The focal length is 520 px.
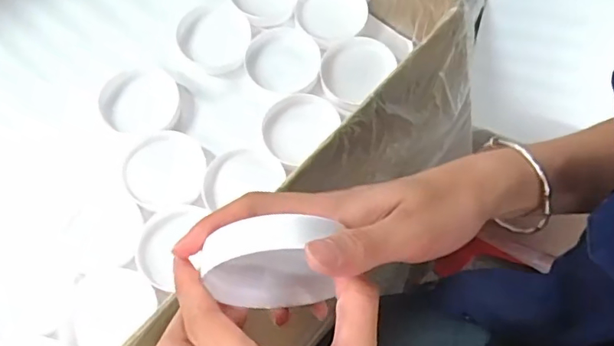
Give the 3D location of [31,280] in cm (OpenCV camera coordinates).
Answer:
(-24.2, 9.4, 46.1)

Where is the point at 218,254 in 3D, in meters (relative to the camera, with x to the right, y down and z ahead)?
(-0.040, 0.036, 0.234)

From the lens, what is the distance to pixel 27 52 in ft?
1.789

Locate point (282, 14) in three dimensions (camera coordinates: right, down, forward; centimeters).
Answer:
(-2.7, -17.1, 56.7)

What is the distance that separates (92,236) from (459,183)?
0.343 m

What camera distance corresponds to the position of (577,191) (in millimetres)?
316

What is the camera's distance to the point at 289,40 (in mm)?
553

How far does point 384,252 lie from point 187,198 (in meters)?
0.299

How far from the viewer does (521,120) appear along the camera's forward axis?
2.906 feet

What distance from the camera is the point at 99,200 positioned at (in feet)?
1.595

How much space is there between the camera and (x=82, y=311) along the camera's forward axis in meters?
0.438

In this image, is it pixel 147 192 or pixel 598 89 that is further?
pixel 598 89

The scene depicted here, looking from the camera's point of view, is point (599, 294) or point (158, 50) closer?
point (599, 294)

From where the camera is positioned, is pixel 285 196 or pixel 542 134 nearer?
pixel 285 196

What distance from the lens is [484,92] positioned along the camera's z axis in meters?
0.872

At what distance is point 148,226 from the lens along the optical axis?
472 millimetres

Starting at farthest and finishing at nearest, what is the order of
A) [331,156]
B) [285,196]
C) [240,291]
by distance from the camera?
1. [331,156]
2. [240,291]
3. [285,196]

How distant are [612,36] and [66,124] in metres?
0.843

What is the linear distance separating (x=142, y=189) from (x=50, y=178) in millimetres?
93

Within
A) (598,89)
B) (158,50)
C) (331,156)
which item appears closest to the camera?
(331,156)

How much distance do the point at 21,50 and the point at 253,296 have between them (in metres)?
0.420

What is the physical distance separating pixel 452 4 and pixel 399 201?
0.296m

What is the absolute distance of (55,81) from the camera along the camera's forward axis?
1.749 feet
